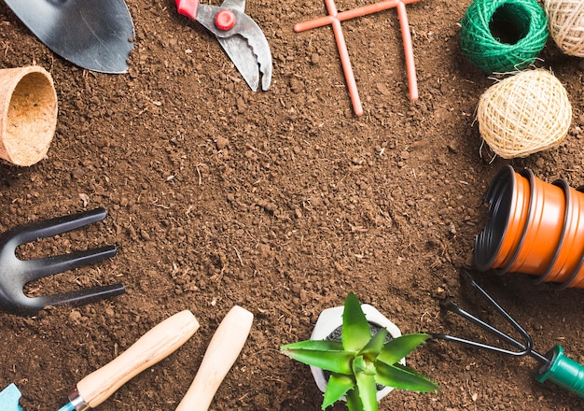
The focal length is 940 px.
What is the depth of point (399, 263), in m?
0.80
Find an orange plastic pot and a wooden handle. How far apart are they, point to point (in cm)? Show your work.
Orange plastic pot: at (541, 228), depth ≈ 72.9 cm
Wooden handle: at (138, 357), depth ≈ 74.5 cm
Offset in the image plane ≈ 33.1 cm
Depth offset = 74.5 − 72.9 = 1.6 cm
Total distance = √(offset in the image plane² + depth offset²) = √(33.1² + 1.6²) = 33.1 cm
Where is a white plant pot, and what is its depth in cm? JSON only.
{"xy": [336, 322], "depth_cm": 75.3}
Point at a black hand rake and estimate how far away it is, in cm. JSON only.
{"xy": [548, 362], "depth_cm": 76.6}
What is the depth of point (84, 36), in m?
0.80
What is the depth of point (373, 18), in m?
0.81
